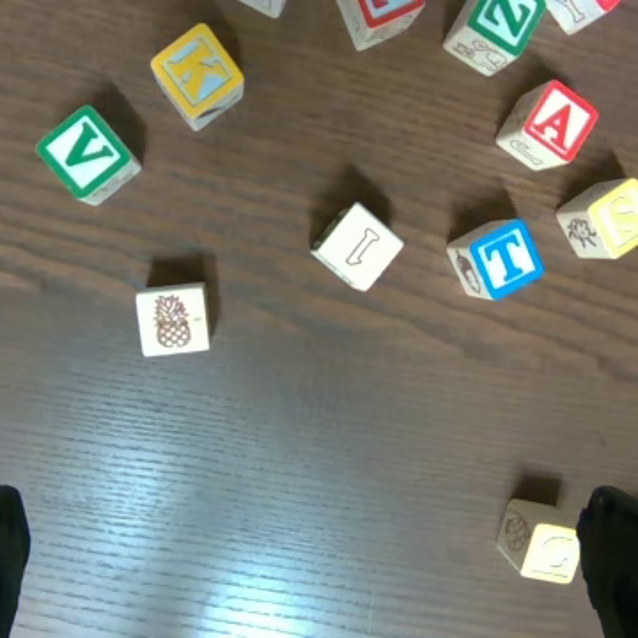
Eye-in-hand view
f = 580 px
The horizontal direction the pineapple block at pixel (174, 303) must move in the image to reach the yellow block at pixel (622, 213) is right.
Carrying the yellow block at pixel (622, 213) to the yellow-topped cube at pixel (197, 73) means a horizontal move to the left in the frame.
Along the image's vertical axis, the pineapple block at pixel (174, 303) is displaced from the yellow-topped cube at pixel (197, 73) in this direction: down.
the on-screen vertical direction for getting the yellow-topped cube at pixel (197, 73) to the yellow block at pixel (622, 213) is down
